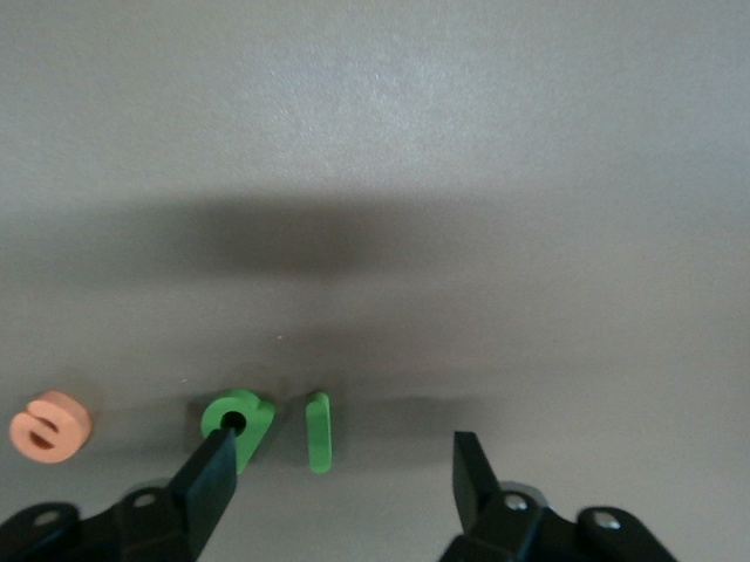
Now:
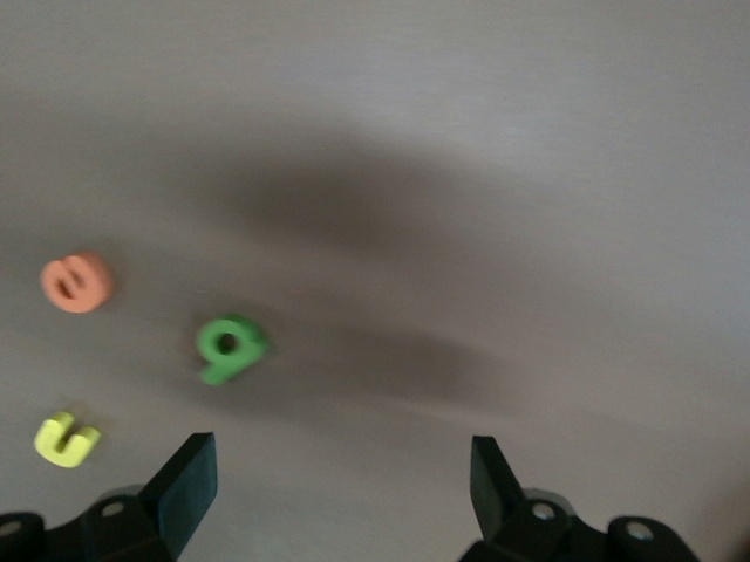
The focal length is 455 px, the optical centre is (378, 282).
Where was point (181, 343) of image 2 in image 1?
[187, 444]
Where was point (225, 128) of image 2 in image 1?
[133, 200]
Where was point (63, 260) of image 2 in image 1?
[27, 409]
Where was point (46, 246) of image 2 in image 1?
[4, 403]
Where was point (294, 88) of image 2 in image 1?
[185, 127]
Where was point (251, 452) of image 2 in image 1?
[310, 527]
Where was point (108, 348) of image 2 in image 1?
[114, 482]
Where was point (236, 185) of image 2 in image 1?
[170, 254]
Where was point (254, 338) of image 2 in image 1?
[258, 406]
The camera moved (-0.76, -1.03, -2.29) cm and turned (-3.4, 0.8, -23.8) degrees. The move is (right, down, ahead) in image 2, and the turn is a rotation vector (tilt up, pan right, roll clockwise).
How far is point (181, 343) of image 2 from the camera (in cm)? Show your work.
Match in image 1: (187, 444)
Lens distortion: small
Without the rotation = (187, 444) rotated by (3.4, -0.8, 23.8) degrees = (139, 325)
Shift in x = 139 - 181 = -42 px
Pixels from centre = 139 - 378 = -239 px
Depth = (focal length × move right - pixels from centre × move ahead) / shift = (455 × (-0.76) - (-239) × (-2.29)) / (-42) = (-345.8 - 547.31) / (-42) = -893.11 / (-42) = 21.3 cm
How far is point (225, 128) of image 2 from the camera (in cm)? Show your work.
Match in image 1: (133, 200)
Lens distortion: small
Without the rotation = (133, 200) rotated by (3.4, -0.8, 23.8) degrees = (181, 76)
Shift in y = 76 - 128 = -52 px
Pixels from centre = 76 - 282 = -206 px
Depth = (focal length × move down - pixels from centre × move ahead) / shift = (455 × (-1.03) - (-206) × (-2.29)) / (-52) = (-468.65 - 471.74) / (-52) = -940.39 / (-52) = 18.1 cm
